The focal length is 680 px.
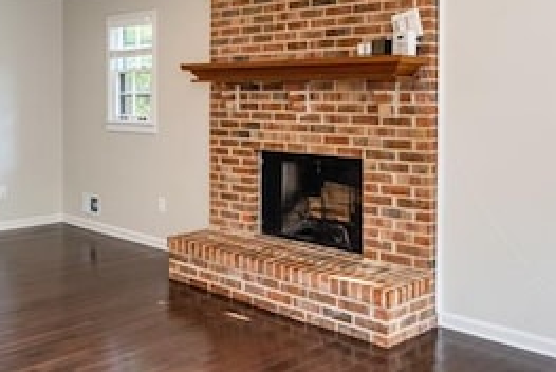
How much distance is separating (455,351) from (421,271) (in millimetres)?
546

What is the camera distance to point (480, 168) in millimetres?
4239

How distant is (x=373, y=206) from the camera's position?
4624mm

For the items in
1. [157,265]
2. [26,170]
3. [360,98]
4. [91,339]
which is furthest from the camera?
[26,170]

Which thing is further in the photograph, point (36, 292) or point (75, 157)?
point (75, 157)

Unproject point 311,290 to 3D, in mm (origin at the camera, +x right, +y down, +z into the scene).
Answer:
(182, 618, 4333)

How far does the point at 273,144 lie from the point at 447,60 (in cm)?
142

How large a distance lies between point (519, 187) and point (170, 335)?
7.03ft

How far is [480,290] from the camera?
432 centimetres

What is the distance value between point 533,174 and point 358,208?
1.24 metres

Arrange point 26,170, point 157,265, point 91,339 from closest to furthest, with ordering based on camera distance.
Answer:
point 91,339 < point 157,265 < point 26,170

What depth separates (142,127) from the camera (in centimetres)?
620

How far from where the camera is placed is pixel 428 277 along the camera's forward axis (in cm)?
439

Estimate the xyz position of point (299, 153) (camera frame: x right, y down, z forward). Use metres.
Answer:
(0.14, -0.25, 5.00)

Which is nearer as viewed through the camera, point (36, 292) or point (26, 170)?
point (36, 292)

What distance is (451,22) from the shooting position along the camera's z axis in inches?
167

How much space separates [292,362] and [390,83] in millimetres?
1844

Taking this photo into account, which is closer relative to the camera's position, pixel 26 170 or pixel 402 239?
pixel 402 239

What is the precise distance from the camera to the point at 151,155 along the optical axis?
618cm

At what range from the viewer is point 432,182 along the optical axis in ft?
14.4

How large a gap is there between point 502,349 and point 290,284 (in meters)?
1.21

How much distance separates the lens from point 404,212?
4488 mm

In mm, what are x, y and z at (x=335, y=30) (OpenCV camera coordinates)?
(378, -1065, 4686)
